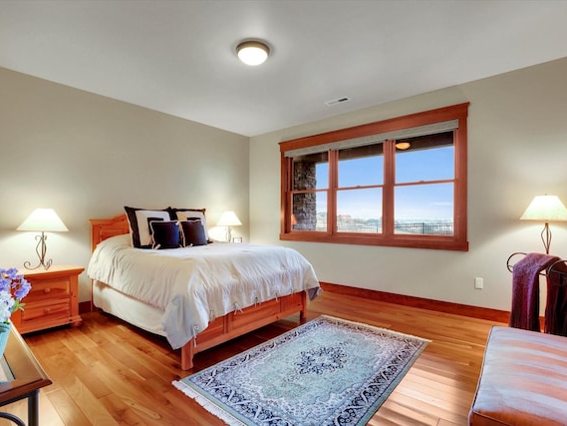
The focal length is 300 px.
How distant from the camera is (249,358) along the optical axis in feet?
7.60

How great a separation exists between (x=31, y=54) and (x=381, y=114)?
3789 millimetres

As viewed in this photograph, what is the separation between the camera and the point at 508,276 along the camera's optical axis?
3.08 metres

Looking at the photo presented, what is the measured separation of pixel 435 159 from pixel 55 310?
4.41m

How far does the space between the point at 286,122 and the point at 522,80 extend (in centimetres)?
289

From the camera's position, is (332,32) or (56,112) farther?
(56,112)

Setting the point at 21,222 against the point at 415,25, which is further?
the point at 21,222

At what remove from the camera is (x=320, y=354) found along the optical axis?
239 centimetres

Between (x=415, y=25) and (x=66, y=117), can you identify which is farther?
(x=66, y=117)

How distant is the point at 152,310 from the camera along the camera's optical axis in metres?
2.42

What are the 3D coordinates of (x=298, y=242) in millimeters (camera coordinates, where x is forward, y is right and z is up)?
(4833, 241, -482)

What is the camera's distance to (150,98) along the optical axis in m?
3.70

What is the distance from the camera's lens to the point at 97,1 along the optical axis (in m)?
2.05

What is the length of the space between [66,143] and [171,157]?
4.21 ft

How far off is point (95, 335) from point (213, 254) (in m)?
1.37

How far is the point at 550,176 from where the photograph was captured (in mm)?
2876

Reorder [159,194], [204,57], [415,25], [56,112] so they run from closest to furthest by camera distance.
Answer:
[415,25] < [204,57] < [56,112] < [159,194]

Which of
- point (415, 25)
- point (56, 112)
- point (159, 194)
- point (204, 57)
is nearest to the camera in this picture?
point (415, 25)

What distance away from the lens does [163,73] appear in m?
3.06

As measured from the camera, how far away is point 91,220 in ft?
11.4

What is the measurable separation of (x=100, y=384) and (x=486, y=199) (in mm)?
3813

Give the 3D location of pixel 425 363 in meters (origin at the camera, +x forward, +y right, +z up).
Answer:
(2.25, 1.06, -1.13)

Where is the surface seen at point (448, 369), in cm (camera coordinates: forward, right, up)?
(216, 119, -112)
